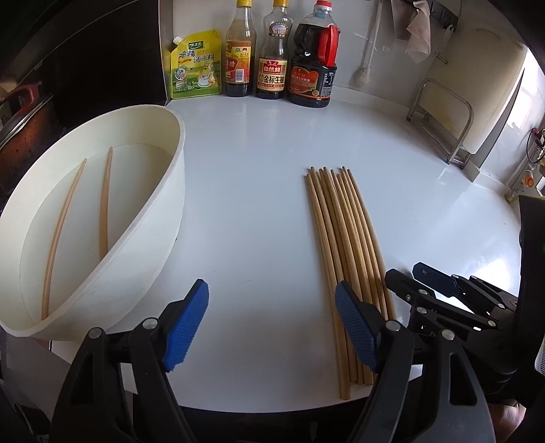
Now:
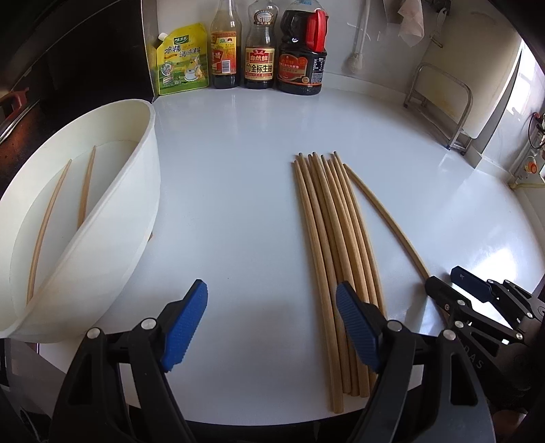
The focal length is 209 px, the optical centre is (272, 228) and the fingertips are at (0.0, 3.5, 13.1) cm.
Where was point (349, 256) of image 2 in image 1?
[356, 262]
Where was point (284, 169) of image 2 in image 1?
[296, 182]
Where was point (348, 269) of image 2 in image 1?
[354, 273]
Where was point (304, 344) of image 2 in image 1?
[315, 340]
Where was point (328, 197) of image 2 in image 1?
[337, 209]
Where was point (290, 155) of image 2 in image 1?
[302, 169]
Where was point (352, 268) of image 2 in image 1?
[358, 272]
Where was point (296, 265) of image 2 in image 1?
[309, 269]
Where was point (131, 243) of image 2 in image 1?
[163, 247]
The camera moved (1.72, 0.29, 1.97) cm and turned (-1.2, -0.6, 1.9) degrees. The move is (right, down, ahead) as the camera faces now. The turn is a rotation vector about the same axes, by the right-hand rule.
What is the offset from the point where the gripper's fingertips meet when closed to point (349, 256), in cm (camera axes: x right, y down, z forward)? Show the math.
Match in image 1: (356, 262)
Lens distortion: too large to triangulate
Depth by eye ≈ 15.7 cm
Right of the camera ≈ 6.2 cm
Down from the camera ≈ 2.2 cm
Offset = (right, down, depth) - fingertips = (6.2, 2.2, 15.7) - (0.0, 3.5, 13.1) = (6.2, -1.3, 2.6) cm
Between the fingers? no
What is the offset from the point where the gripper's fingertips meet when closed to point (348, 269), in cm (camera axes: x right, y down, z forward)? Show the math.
Match in image 1: (354, 273)
Lens distortion: too large to triangulate
Depth by eye ≈ 14.6 cm
Right of the camera ≈ 5.7 cm
Down from the camera ≈ 3.1 cm
Offset = (right, down, depth) - fingertips = (5.7, 3.1, 14.6) - (0.0, 3.5, 13.1) = (5.7, -0.4, 1.5) cm
Between the fingers? no
